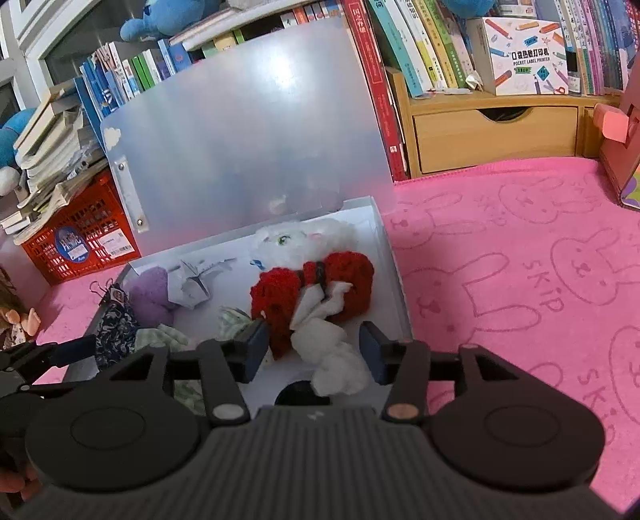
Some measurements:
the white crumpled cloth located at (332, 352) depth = 15.8 cm
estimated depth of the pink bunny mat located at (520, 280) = 18.4 cm
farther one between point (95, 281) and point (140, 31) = Point (95, 281)
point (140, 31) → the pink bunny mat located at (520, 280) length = 50.1 cm
